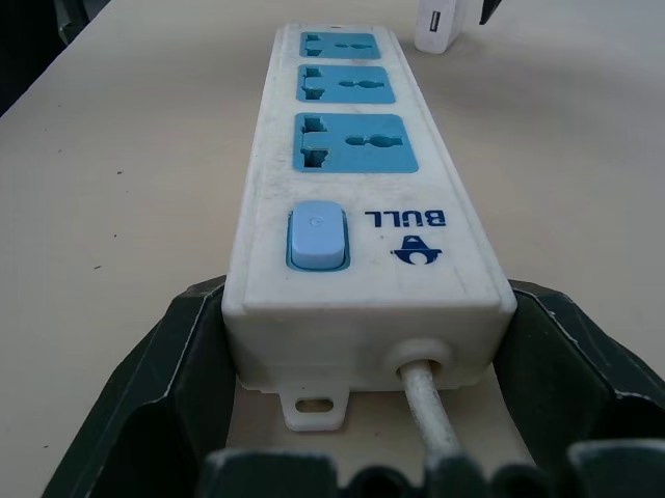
> Could a hand that only just wraps around the power strip manage to wrap around the pale blue switch?
Options: yes | no
yes
> Should a claim that the pale blue switch takes up more space than the power strip be corrected?
Options: no | yes
yes
